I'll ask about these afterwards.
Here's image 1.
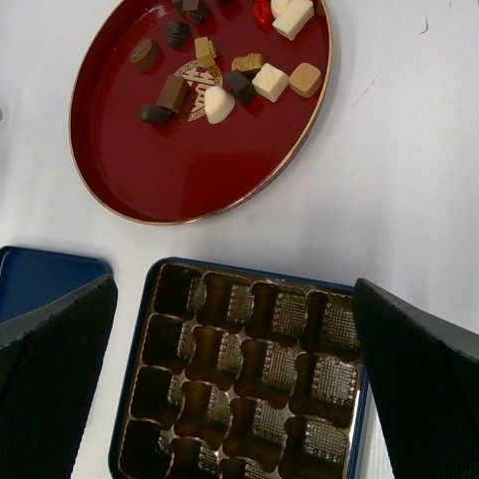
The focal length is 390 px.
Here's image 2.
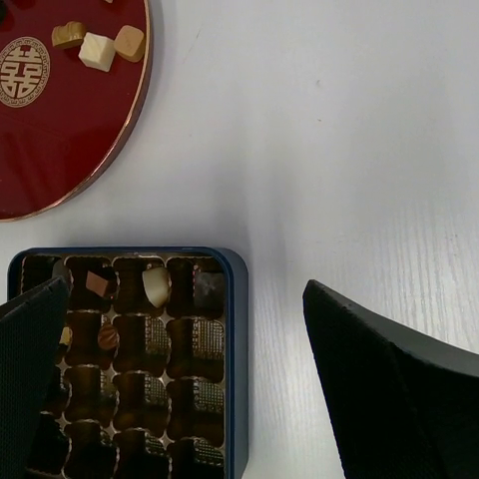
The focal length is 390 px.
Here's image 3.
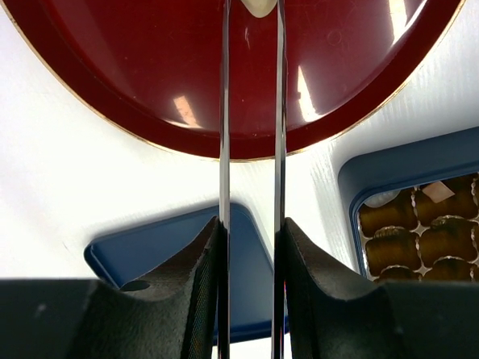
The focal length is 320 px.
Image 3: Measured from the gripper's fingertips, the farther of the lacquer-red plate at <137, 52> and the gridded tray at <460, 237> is the gridded tray.
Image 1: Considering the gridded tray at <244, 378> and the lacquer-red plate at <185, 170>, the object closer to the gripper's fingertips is the gridded tray.
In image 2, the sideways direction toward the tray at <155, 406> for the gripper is left.
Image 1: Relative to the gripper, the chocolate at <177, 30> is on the left.
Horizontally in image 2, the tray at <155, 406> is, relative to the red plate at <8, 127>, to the right.
